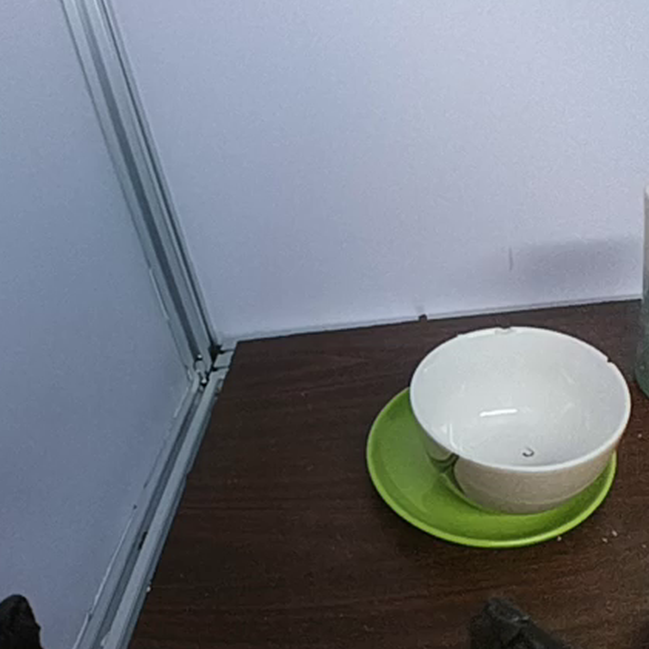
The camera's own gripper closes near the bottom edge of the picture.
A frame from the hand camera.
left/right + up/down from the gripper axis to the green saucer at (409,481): Right by 88mm, down by 89mm.
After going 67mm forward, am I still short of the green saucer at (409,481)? Yes.
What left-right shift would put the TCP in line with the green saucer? Right by 88mm.
